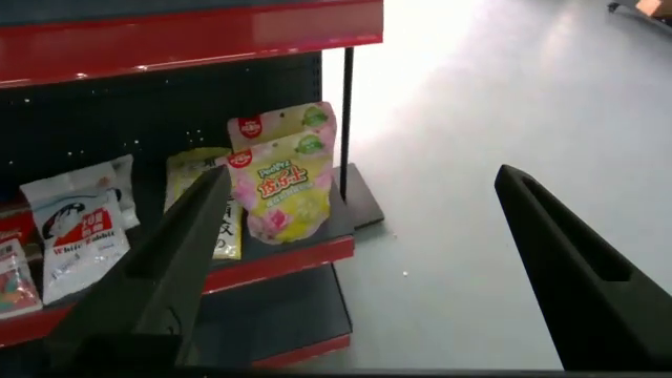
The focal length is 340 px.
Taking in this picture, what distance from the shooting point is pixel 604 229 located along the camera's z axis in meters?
1.318

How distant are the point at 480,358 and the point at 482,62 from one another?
5.183ft

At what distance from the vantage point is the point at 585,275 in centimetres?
7.9

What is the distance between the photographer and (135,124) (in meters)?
0.681

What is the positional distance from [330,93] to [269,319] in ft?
3.799

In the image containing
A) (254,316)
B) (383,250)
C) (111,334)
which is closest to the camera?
(111,334)

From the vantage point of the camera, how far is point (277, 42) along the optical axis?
0.295m

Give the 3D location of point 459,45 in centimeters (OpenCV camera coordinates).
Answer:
(71.4, -85.0, 202.5)

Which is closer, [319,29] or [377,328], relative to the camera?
[319,29]

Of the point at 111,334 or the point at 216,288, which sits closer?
the point at 111,334

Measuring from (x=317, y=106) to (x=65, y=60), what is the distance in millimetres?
354

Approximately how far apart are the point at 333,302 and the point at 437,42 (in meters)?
1.705

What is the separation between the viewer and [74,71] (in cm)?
25.9

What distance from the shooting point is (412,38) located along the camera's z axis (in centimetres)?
204.5

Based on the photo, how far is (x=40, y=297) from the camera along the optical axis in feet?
1.786

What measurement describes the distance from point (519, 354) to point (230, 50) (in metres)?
1.134

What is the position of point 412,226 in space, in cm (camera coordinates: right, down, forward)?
(27.1, 13.0, 126.0)

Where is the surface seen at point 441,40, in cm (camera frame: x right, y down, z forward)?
(61.8, -89.3, 205.2)

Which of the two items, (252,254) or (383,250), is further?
(383,250)

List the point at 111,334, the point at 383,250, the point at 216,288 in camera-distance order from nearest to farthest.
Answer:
the point at 111,334 → the point at 216,288 → the point at 383,250

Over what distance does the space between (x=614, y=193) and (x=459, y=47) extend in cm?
111.5

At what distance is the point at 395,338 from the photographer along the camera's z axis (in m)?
1.019

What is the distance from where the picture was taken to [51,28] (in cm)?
24.8
